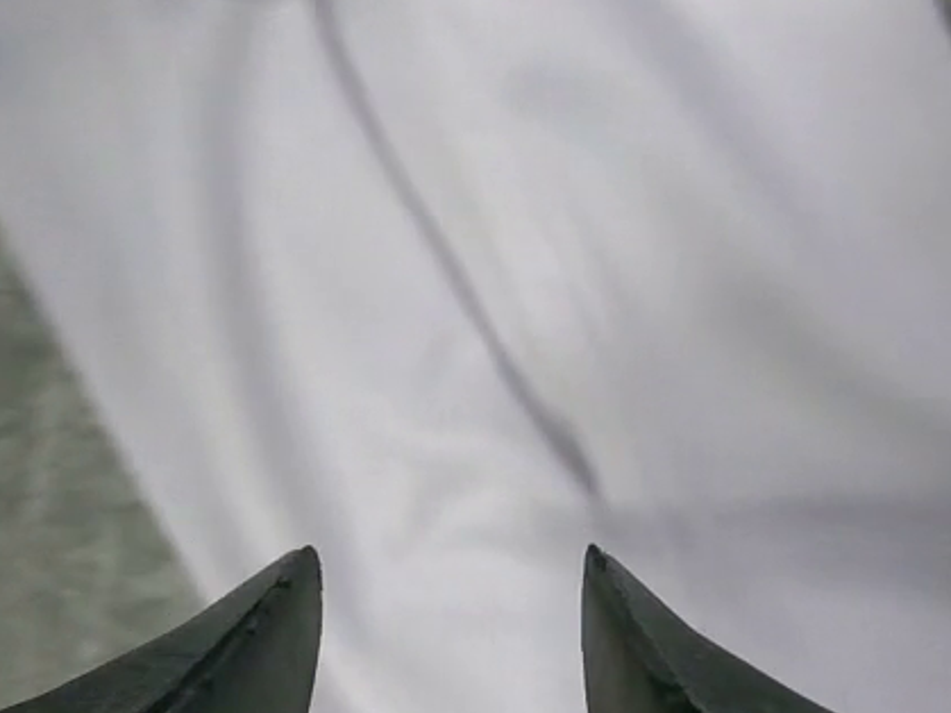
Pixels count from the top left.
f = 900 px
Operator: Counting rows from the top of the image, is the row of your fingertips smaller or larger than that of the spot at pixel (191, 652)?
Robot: Smaller.
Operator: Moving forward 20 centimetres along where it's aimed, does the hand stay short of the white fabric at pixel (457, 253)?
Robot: No.
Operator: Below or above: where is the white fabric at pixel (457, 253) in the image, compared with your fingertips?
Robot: Above.
